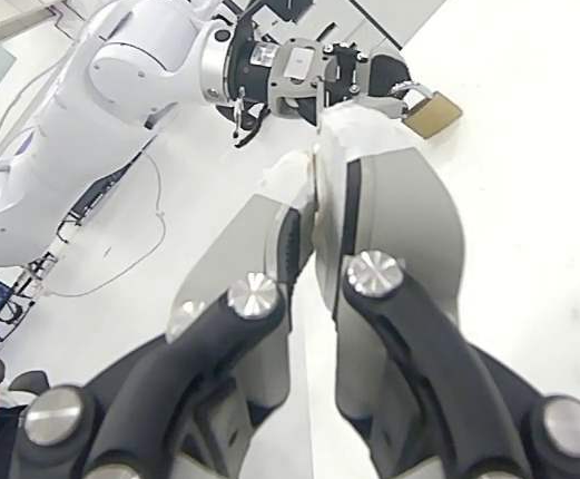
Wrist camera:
Operator: What's the distance to the padlock at pixel (432, 113) from the camera position? Use a full sentence.
Robot: The distance from the camera to the padlock at pixel (432, 113) is 455 mm.
Operator: What is the distance between the camera and the point at (469, 66)? Use a full sentence.
Robot: From the lens, the point at (469, 66) is about 486 mm away.
Operator: Distance between the padlock at pixel (432, 113) and the point at (395, 99) please
Use a full sentence.
Robot: The distance from the padlock at pixel (432, 113) to the point at (395, 99) is 34 mm.
Operator: Quick one: depth of the point at (345, 23)? Use a full sentence.
Robot: The estimated depth of the point at (345, 23) from the camera is 2198 mm.
Operator: Of the point at (499, 305) and the point at (395, 99), which sits deeper in the scene? Use a full sentence.
Robot: From the camera's viewpoint, the farther of the point at (499, 305) and the point at (395, 99) is the point at (395, 99).
